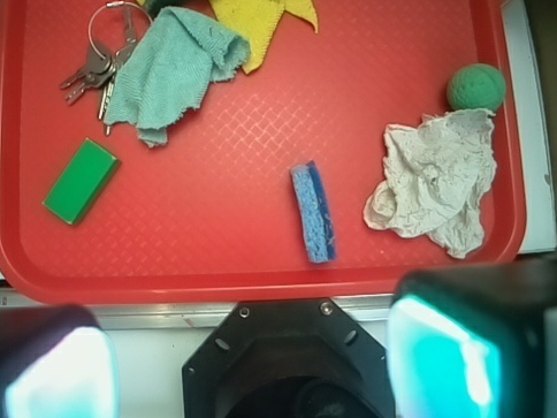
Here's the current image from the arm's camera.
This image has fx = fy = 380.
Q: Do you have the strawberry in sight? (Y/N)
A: N.
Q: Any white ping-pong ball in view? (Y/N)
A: N.
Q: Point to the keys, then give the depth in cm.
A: 96,67, 30.0 centimetres
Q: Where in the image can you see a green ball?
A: 477,88
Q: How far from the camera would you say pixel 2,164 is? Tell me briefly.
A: 28.5 centimetres or so.
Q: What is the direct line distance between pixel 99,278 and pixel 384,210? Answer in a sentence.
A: I get 23.6 centimetres.
